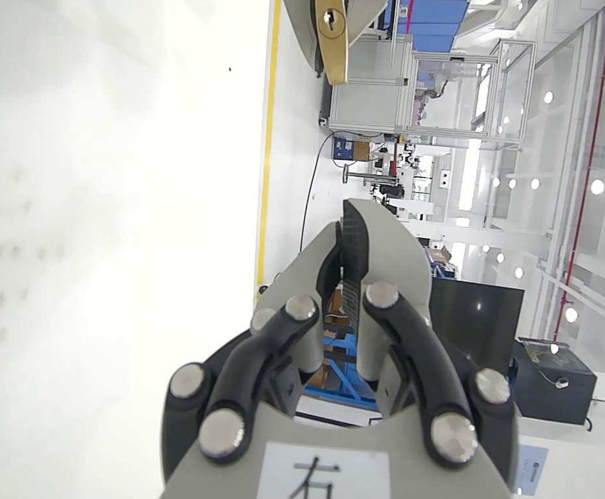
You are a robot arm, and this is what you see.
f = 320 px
In three-dimensional space, how far apart are pixel [271, 231] and pixel [458, 118]?
=> 248 cm
Which is nearest the camera out of pixel [567, 45] and pixel [568, 450]?
=> pixel [568, 450]
Report the point-to-point distance between pixel [74, 8] and pixel [502, 363].
=> 260 cm
Guess how far pixel [271, 231] is from the lens.
=> 251 cm
depth of pixel [458, 118]
=> 323 cm
What's the length of the vector from pixel [568, 450] to pixel [567, 45]?
=> 779 cm
From the camera, how far is pixel [387, 38]?
=> 266 cm
How far off is pixel [74, 8] from whoever took this picture?
=> 20 cm
